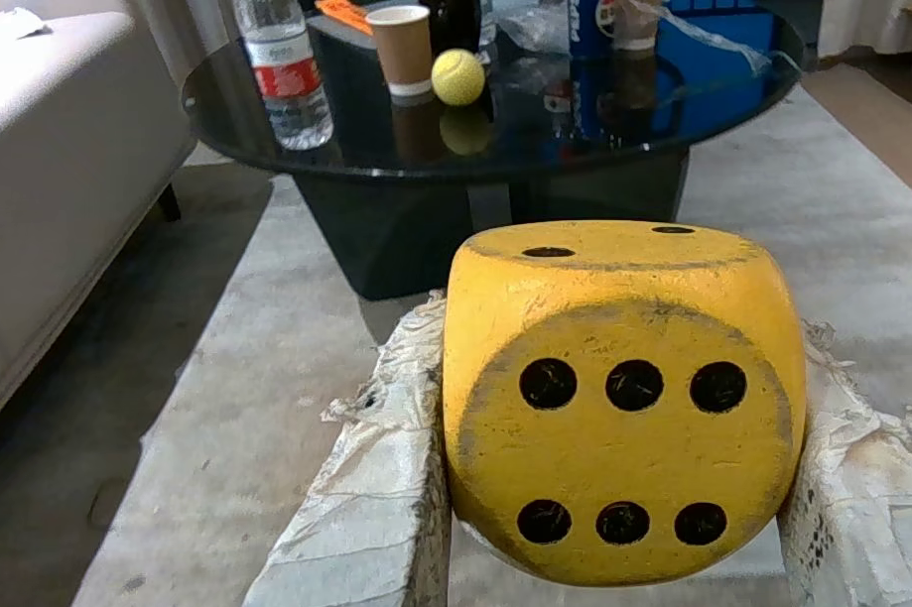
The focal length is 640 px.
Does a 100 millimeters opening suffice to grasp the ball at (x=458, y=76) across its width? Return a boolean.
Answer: true
